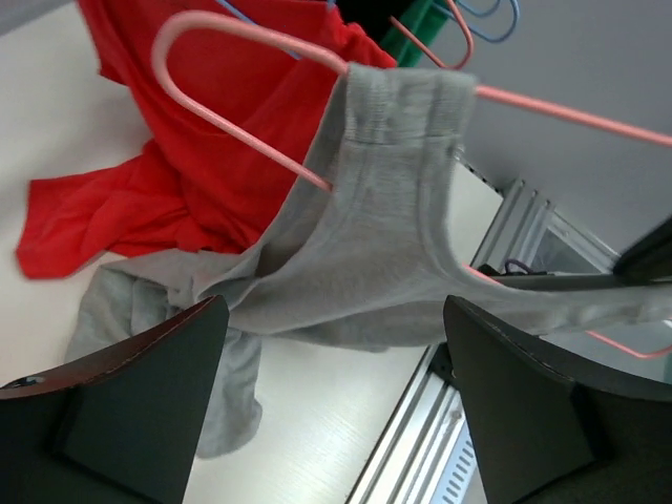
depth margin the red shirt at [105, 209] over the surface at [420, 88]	0.313 meters
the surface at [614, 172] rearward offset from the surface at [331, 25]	0.402 meters
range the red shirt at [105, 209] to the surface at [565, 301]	0.467 meters
